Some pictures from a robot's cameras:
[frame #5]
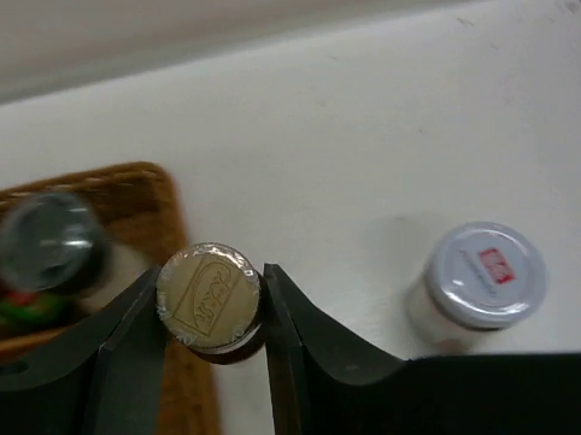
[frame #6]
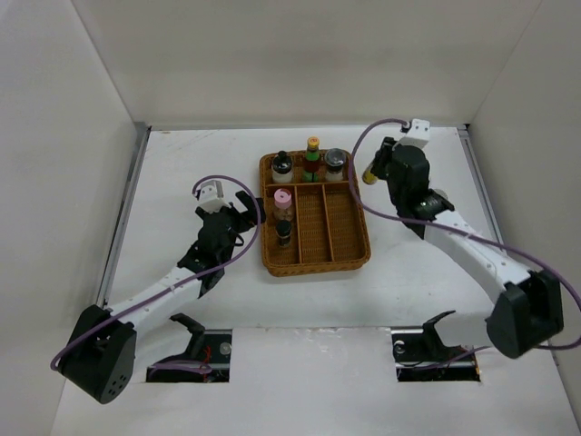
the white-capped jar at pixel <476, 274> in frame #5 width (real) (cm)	6.0
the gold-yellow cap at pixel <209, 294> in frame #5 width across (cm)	2.6
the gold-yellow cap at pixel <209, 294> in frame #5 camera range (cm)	11.8
